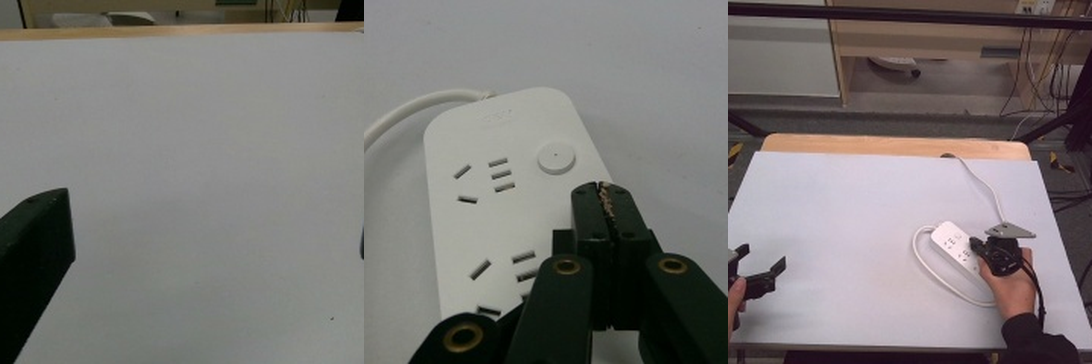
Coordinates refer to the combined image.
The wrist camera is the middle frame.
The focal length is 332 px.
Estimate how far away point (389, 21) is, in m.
0.256
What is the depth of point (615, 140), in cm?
17.6
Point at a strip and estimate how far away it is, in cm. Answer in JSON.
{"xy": [497, 189], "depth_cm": 12.5}
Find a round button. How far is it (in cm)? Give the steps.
Position in the image: (554, 160)
Edge pixels: (538, 158), (574, 158)
Size in the image = 574 − 538 = 36 px
True size ≈ 1.4 cm
Distance from the camera = focal length × true size / size in the image = 332 × 1.4 / 36 = 12.9 cm
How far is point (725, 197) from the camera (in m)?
0.154
